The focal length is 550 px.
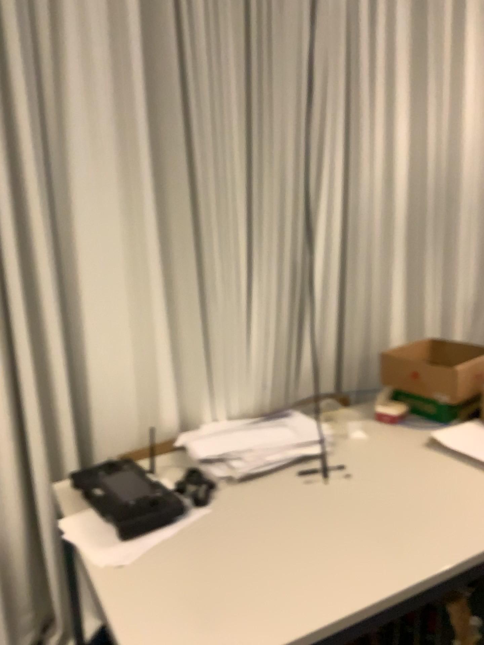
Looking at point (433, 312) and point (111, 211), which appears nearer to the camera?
point (111, 211)

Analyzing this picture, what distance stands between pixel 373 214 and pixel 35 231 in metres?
1.26

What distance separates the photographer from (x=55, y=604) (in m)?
1.68

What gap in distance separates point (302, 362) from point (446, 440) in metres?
0.64

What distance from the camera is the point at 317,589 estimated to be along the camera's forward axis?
104 centimetres

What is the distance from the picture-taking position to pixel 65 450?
1728 millimetres

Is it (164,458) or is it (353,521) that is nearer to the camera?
(353,521)

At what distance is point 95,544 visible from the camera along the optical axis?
3.91 ft

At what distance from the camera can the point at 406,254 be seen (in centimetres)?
225

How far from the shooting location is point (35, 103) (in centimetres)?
151

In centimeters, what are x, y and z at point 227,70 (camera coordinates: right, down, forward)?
(-5, -78, 169)

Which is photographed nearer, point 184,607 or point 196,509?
point 184,607

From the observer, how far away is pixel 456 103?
2244 mm

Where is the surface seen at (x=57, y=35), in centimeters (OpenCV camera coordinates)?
(-50, -78, 148)

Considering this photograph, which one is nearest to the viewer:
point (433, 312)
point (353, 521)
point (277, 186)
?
point (353, 521)

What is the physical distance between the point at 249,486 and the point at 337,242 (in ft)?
3.36

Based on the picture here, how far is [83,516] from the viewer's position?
4.28 feet

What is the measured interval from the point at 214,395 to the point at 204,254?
19.9 inches

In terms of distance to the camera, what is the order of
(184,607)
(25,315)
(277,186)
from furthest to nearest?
(277,186), (25,315), (184,607)

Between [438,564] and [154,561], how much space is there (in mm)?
588

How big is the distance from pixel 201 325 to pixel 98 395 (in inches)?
16.1

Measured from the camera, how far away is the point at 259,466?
1.50 m

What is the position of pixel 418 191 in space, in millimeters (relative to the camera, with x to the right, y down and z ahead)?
(718, -528, 2230)
